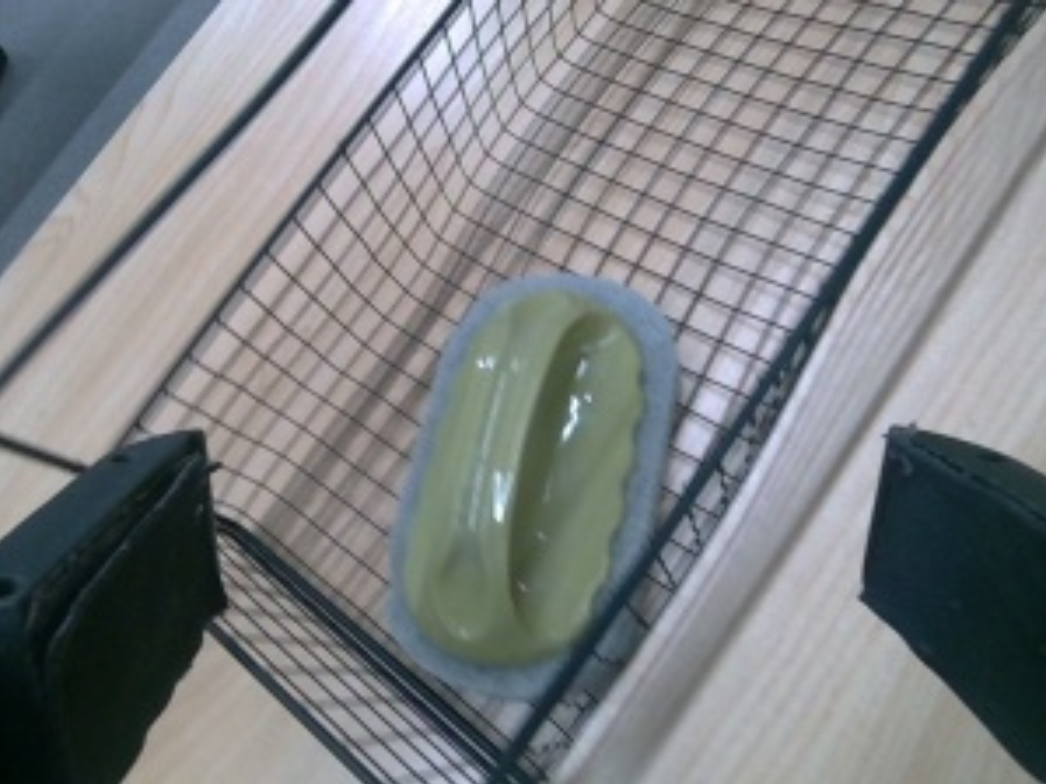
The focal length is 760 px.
A ruler laid along the glossy pale green scrubber handle would read about 10.9 cm.
